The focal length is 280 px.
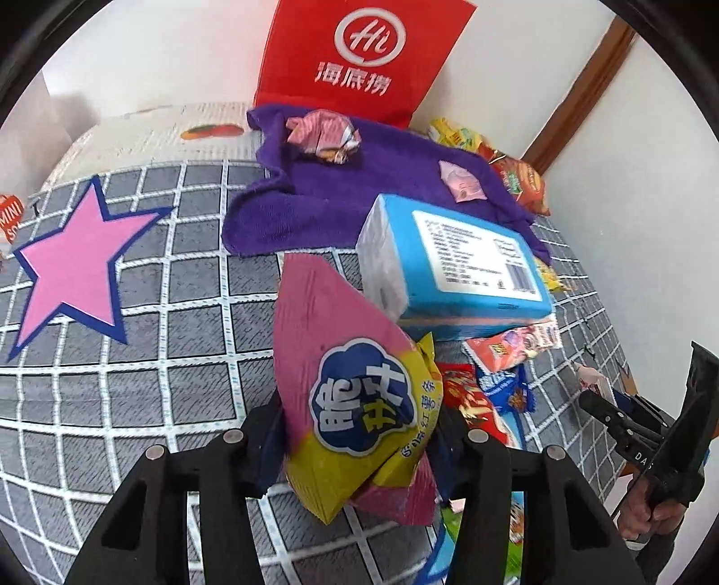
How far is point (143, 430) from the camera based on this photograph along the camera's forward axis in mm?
108

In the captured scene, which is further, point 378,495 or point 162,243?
point 162,243

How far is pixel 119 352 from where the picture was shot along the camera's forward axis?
121 mm

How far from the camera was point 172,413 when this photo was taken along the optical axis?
11.9cm

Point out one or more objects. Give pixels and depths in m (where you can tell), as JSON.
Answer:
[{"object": "red paper bag", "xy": [360, 59]}, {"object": "blue tissue pack", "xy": [454, 266], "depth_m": 0.163}, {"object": "purple cloth", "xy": [360, 194], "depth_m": 0.261}, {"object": "grey checked bedcover", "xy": [157, 315], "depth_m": 0.142}]

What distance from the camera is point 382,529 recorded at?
0.120 m

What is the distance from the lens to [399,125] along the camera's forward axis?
0.339 metres

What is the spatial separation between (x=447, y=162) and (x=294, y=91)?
0.235 metres

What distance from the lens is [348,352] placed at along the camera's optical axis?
0.083 m

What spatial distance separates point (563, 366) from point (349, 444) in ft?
0.982

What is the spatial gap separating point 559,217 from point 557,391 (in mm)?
593

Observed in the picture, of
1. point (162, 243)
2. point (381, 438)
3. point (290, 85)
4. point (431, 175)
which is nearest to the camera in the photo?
point (381, 438)

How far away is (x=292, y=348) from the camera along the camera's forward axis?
0.090m

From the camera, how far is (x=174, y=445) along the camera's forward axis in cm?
11.2

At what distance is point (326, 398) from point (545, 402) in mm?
243

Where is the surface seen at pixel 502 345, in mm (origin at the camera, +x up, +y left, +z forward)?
(-26, -114, 191)

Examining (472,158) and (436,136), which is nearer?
(472,158)

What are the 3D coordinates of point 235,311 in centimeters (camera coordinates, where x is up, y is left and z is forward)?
(0.1, 7.5, 16.2)
